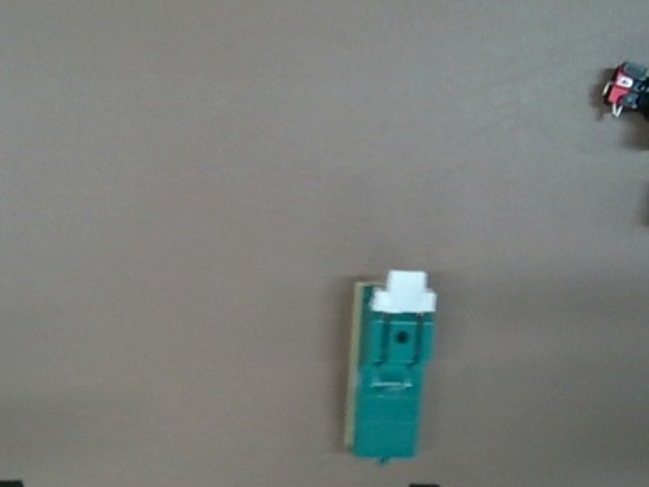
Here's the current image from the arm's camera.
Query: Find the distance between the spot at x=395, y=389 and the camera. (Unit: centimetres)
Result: 43.7 centimetres.
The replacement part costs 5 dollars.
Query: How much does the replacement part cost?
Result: The replacement part costs 5 dollars.
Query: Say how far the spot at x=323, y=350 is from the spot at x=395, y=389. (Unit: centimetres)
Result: 5.8 centimetres.
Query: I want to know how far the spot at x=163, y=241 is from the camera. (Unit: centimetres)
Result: 43.8 centimetres.
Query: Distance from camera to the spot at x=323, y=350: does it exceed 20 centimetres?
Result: Yes.
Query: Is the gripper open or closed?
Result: The photo doesn't show enough of the gripper to tell whether it is open or closed.
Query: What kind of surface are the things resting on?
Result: They are on a plain, flat, brownish-grey surface.
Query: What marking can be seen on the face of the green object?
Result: A small dark round spot
